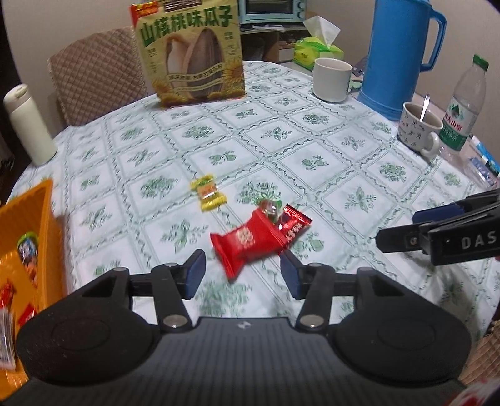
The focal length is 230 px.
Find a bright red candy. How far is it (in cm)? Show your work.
Position in the image: (254, 240)
Opposite edges: (219, 257), (274, 227)
Size in pixels = sqrt((274 - 219)^2 + (257 - 227)^2) = 63 px
True size ≈ 6.2 cm
Distance from the camera = focal length * true size / size in pixels = 230 * 6.2 / 63 = 22.6 cm
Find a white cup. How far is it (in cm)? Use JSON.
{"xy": [330, 73], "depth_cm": 39.7}
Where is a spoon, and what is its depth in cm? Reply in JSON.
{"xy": [426, 102], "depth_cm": 32.2}
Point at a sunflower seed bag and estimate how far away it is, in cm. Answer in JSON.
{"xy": [188, 41], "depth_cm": 34.5}
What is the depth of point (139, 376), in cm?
3.7
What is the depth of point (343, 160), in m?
0.321
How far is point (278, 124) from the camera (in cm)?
39.0
